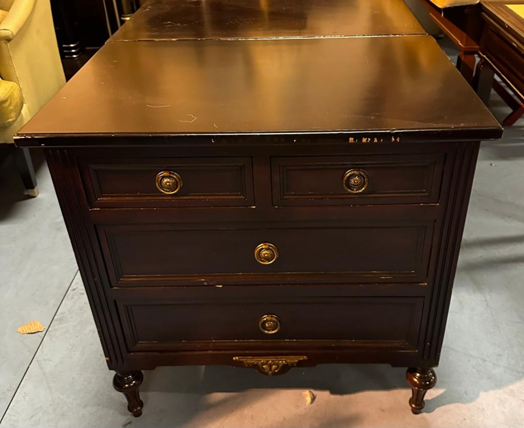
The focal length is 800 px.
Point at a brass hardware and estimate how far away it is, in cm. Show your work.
Position in the image: (271, 363)
Endpoints: (234, 360), (307, 359)
Size in pixels = sqrt((307 - 234)^2 + (360 - 359)^2) = 73 px
True size ≈ 15.3 cm
Depth = focal length * true size / size in pixels = 800 * 15.3 / 73 = 167.7 cm
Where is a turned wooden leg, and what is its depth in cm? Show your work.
Position in the image: (130, 389)
Endpoints: (125, 373), (138, 416)
Size in pixels = sqrt((138 - 125)^2 + (416 - 373)^2) = 45 px
True size ≈ 9.7 cm
Depth = focal length * true size / size in pixels = 800 * 9.7 / 45 = 172.4 cm
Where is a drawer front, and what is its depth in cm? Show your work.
Position in the image: (250, 254)
Endpoints: (106, 254), (428, 251)
Size in pixels = sqrt((428 - 106)^2 + (254 - 251)^2) = 322 px
True size ≈ 61.5 cm
Depth = focal length * true size / size in pixels = 800 * 61.5 / 322 = 152.8 cm
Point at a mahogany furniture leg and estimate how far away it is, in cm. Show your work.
Position in the image: (419, 385)
Endpoints: (415, 414), (423, 368)
Size in pixels = sqrt((423 - 415)^2 + (414 - 368)^2) = 47 px
True size ≈ 9.9 cm
Depth = focal length * true size / size in pixels = 800 * 9.9 / 47 = 168.5 cm
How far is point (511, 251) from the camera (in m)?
2.215
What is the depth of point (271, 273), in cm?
154.9
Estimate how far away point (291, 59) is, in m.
1.630
